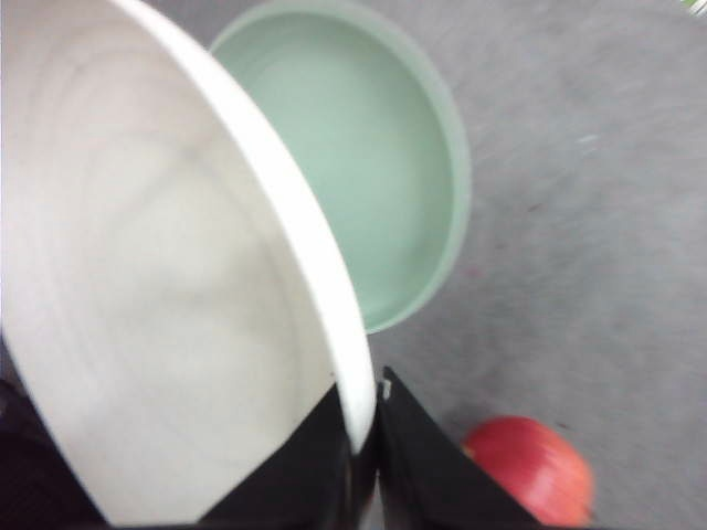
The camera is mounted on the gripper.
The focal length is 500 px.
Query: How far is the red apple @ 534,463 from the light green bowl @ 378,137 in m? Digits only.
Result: 0.211
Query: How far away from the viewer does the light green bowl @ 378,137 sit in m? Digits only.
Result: 0.295
